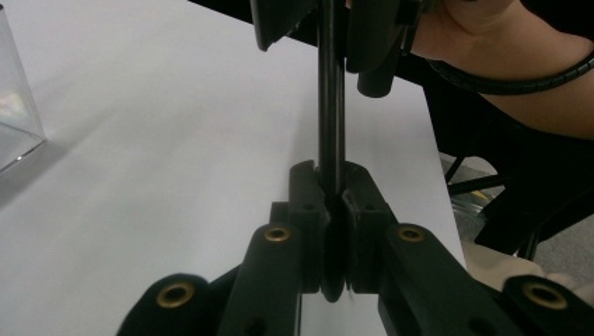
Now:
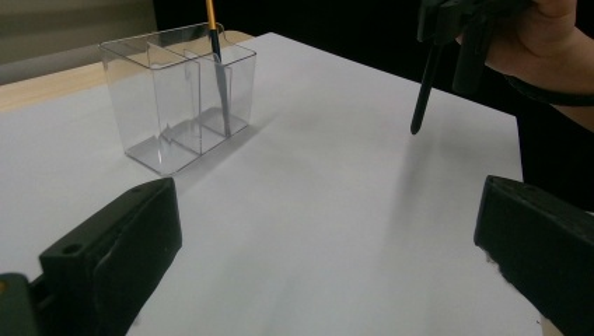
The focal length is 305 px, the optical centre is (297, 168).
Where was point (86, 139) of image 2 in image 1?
out of view
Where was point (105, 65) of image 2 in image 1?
out of view
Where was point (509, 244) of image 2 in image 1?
on the gripper
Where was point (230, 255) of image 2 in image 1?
out of view
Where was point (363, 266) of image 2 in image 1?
out of view
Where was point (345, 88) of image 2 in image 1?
[224, 60]
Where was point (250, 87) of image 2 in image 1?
[15, 77]
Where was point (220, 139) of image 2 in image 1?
out of view
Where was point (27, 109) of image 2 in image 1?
out of view
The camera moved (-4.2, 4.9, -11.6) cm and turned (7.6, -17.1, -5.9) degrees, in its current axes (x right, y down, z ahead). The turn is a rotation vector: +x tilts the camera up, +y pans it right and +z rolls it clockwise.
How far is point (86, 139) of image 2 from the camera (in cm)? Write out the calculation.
Same point in image 1: out of view, so can't triangulate
Depth ≈ 28.9 cm
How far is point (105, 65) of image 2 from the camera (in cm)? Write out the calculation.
Same point in image 1: out of view, so can't triangulate
Depth ≈ 22.8 cm
